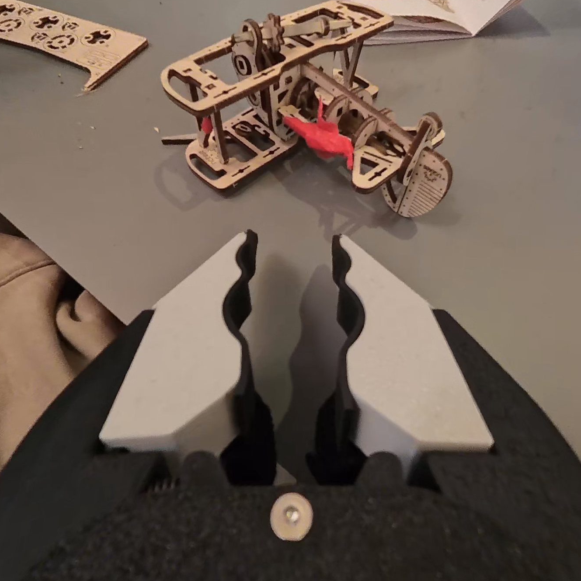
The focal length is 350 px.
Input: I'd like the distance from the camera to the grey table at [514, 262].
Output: Looking through the camera, the grey table at [514, 262] is about 16.3 cm away.
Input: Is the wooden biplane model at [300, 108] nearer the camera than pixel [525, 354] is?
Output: no
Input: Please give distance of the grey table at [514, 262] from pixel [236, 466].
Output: The distance of the grey table at [514, 262] from pixel [236, 466] is about 15.0 cm.
